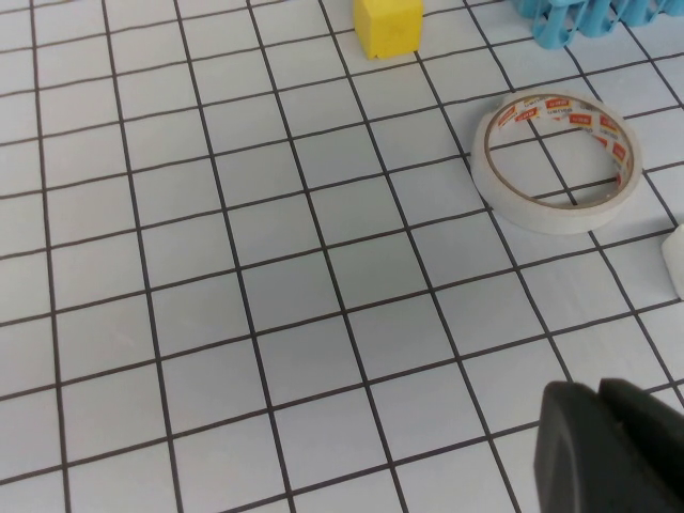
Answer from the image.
the tape physical width: 9.6 cm.
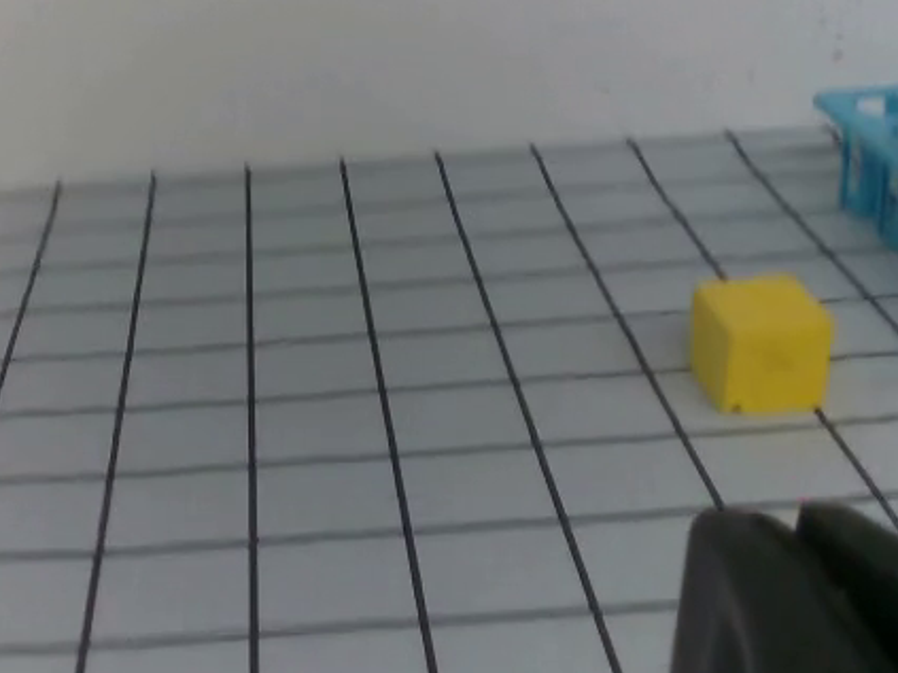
the yellow cube physical width: 5.2 cm.
